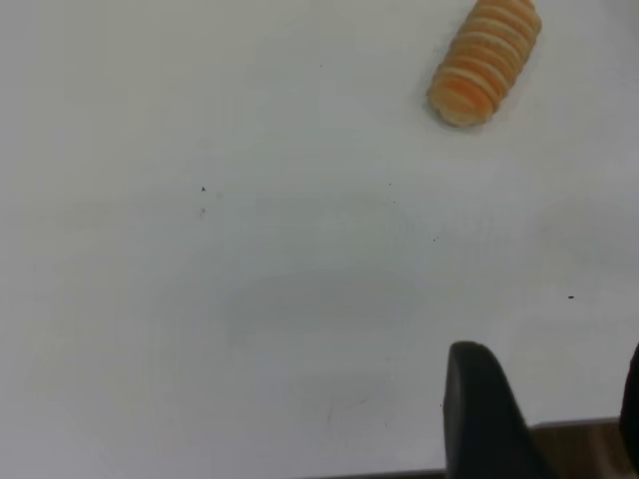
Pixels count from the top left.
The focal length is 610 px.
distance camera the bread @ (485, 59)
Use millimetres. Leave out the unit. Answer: 507
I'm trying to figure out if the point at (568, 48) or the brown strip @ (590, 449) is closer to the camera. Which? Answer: brown strip @ (590, 449)
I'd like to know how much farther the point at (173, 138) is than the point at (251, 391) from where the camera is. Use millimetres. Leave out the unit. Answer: 99
